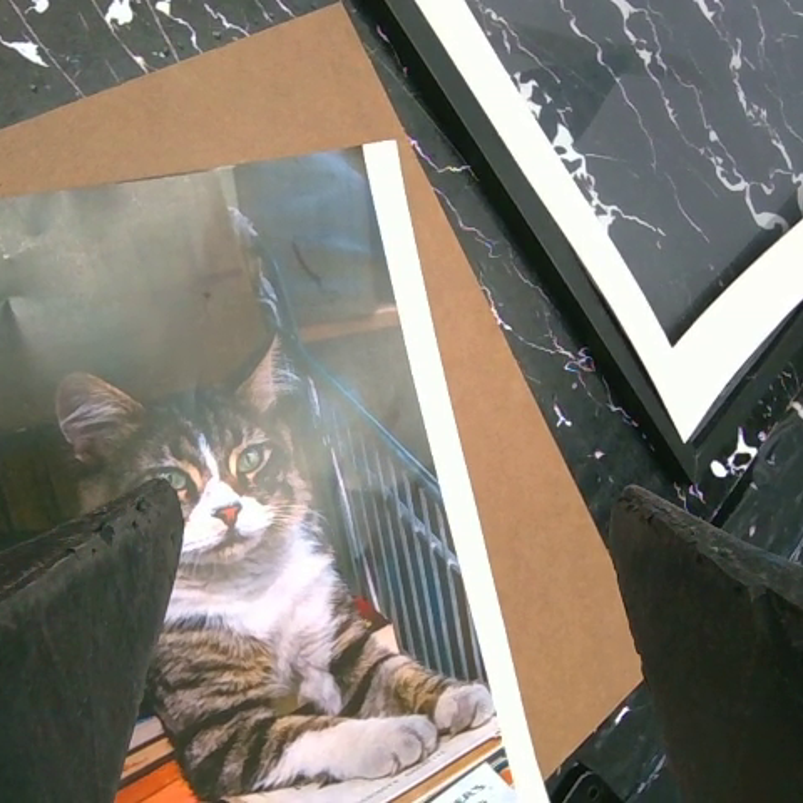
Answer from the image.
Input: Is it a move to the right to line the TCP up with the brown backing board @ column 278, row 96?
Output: no
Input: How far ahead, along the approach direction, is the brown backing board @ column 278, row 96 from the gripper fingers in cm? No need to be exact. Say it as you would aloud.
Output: twenty-three centimetres
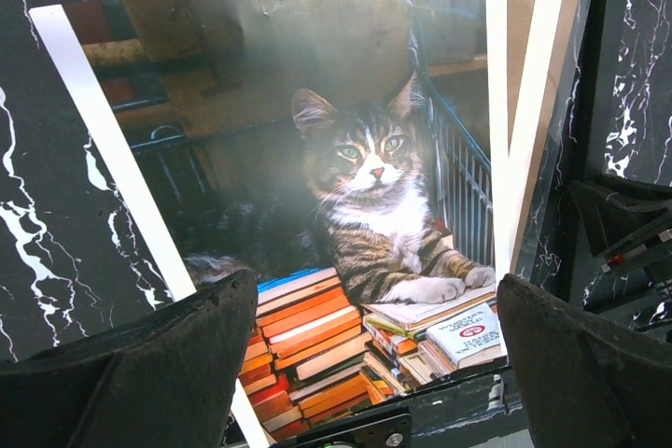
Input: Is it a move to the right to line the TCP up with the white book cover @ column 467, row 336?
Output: yes
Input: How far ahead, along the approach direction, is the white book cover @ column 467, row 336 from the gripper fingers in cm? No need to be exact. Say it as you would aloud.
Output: eleven centimetres
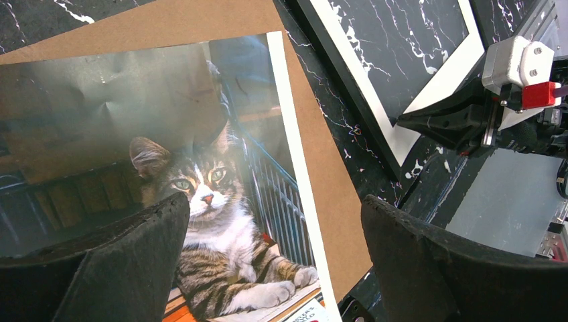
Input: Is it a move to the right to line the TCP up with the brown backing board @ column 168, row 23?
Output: no
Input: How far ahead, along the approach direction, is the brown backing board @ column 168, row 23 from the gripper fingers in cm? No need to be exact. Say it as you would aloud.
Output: eighteen centimetres
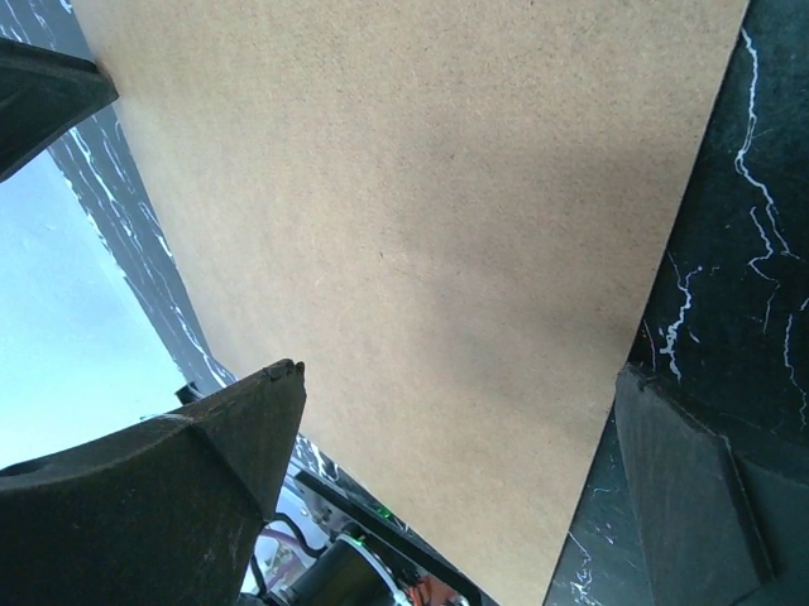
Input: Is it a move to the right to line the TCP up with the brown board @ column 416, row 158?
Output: no
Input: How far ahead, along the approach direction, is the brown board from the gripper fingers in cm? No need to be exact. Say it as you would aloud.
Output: six centimetres
